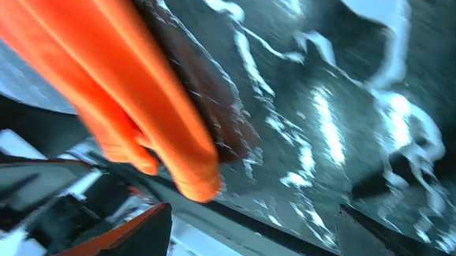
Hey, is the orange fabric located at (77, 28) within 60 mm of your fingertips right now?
no
